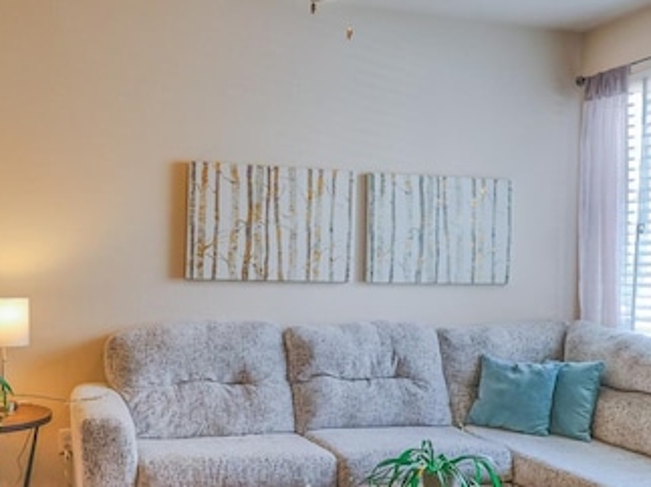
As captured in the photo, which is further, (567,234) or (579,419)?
(567,234)

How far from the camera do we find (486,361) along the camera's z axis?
14.1ft

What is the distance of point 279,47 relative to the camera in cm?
444

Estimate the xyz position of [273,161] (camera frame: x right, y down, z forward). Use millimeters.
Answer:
(-274, -426, 4422)

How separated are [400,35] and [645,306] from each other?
1989 mm

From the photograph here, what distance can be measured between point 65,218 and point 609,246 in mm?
2889

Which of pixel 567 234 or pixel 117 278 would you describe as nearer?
pixel 117 278

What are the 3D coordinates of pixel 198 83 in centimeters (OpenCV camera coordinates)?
(-65, -81, 432)

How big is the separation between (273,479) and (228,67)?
213 cm

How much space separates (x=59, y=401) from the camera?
4058 millimetres

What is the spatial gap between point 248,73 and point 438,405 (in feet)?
6.47

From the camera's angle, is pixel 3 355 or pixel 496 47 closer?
pixel 3 355

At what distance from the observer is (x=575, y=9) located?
4535 millimetres

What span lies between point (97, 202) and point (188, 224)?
45 centimetres

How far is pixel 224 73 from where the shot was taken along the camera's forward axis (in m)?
4.36

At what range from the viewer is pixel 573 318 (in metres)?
4.92

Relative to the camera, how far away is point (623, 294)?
4544mm

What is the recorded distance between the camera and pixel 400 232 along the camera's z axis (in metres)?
4.57

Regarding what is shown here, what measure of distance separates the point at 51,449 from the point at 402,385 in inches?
68.9

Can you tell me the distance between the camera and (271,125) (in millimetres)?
4424

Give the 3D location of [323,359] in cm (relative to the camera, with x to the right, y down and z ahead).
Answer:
(-1, 57, 410)
